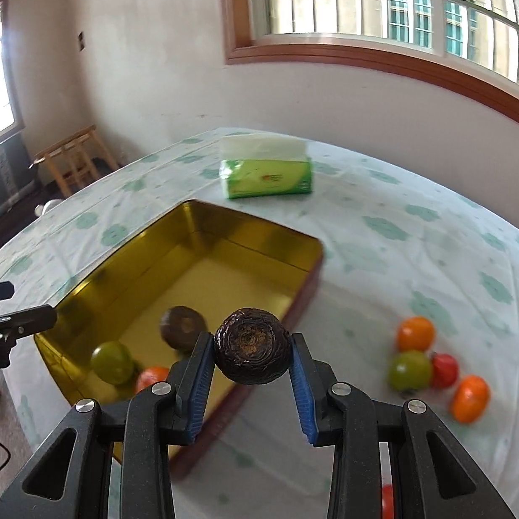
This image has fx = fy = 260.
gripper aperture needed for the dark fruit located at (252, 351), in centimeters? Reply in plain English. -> A gripper closing on the dark fruit located at (252, 351) needs an opening of about 3.2 cm.
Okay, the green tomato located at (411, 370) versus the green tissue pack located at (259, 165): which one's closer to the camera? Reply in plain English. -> Of the green tomato located at (411, 370) and the green tissue pack located at (259, 165), the shallower in depth is the green tomato.
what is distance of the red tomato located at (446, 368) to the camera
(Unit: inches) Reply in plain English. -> The camera is separated from the red tomato located at (446, 368) by 6.0 in.
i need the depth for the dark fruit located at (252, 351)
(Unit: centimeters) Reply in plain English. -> Seen from the camera, the dark fruit located at (252, 351) lies at a depth of 10.5 cm.
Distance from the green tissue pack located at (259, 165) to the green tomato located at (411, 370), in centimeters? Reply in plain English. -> The 3D distance between the green tomato located at (411, 370) and the green tissue pack located at (259, 165) comes to 31.6 cm.
